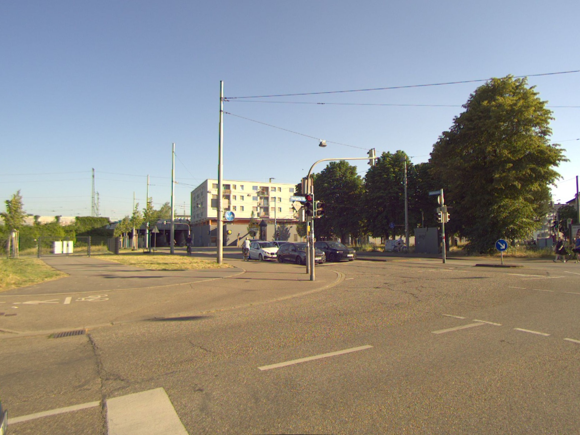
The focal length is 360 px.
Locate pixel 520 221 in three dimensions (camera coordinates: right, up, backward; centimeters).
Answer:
(2017, -34, -3088)

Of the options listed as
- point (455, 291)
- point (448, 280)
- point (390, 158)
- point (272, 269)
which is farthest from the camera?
point (390, 158)

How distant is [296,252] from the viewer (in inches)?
912

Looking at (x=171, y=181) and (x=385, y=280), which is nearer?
(x=385, y=280)

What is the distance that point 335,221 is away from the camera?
184 feet

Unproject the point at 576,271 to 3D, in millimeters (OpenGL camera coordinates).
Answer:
(10501, -1908, -12883)

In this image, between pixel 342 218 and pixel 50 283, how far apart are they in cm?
4592

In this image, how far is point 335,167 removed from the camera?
54.8 meters

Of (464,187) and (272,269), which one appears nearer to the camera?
(272,269)

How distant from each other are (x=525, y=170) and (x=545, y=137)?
230 inches

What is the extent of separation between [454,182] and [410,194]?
12017 mm

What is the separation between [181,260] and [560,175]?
103ft

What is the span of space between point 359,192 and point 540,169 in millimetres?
26663

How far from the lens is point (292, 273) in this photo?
576 inches

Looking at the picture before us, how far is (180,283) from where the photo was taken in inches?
471

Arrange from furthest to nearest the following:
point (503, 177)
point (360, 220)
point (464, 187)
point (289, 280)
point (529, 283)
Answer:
point (360, 220), point (464, 187), point (503, 177), point (289, 280), point (529, 283)

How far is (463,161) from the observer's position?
30816mm

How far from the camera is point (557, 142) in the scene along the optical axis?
104ft

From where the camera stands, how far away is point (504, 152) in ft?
96.3

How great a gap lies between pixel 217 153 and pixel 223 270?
838cm

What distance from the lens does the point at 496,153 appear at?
1227 inches

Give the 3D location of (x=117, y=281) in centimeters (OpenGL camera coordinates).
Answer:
(-584, -210, -1222)
